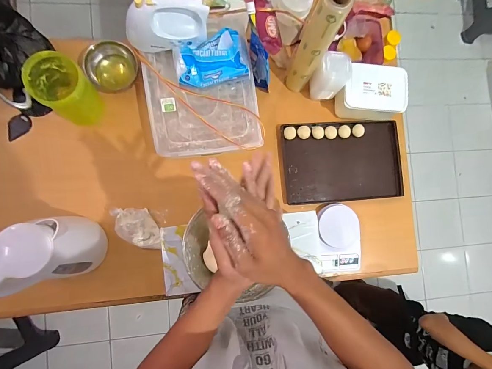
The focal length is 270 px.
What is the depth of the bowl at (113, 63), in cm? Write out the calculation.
Endpoints: (81, 65), (138, 65)
Real span ≈ 15.2 cm
Span in pixels = 138 - 81 = 57 px
Distance = focal length * real span / span in pixels = 270 * 15.2 / 57 = 72.0 cm
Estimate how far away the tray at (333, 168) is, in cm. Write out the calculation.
Endpoints: (281, 166), (400, 158)
Real span ≈ 36.4 cm
Span in pixels = sqrt((400 - 281)^2 + (166 - 158)^2) = 119 px
Distance = focal length * real span / span in pixels = 270 * 36.4 / 119 = 82.6 cm
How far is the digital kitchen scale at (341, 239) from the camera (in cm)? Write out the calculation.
Endpoints: (337, 203), (342, 273)
Real span ≈ 20.7 cm
Span in pixels = sqrt((342 - 337)^2 + (273 - 203)^2) = 70 px
Distance = focal length * real span / span in pixels = 270 * 20.7 / 70 = 79.8 cm
